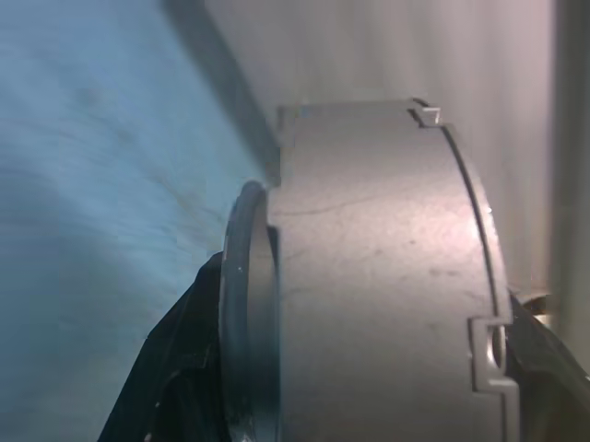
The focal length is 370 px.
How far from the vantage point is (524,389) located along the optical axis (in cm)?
6.4

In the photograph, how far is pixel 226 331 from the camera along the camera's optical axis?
6.5 centimetres

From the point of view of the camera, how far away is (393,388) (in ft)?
0.192

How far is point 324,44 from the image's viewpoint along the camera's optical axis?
83.0 centimetres

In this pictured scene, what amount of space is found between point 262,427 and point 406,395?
0.088 ft

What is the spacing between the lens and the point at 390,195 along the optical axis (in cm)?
6.5

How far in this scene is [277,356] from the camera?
6.3 centimetres

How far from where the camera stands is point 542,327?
7.1 centimetres

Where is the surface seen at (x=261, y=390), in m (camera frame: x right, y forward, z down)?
(-0.007, 0.064, 0.030)

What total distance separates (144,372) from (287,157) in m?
0.047

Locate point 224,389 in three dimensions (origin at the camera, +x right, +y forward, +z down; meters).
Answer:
(-0.014, 0.066, 0.030)

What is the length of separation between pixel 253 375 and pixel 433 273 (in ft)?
0.119

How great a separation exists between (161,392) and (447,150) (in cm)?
6.7

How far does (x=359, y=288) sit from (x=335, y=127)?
0.113ft

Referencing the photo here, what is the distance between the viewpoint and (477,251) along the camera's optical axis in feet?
0.204

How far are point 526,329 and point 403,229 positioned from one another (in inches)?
1.31

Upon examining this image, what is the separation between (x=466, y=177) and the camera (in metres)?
0.067

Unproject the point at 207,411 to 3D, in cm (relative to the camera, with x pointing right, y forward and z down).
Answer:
(-1.6, 6.4, 3.4)
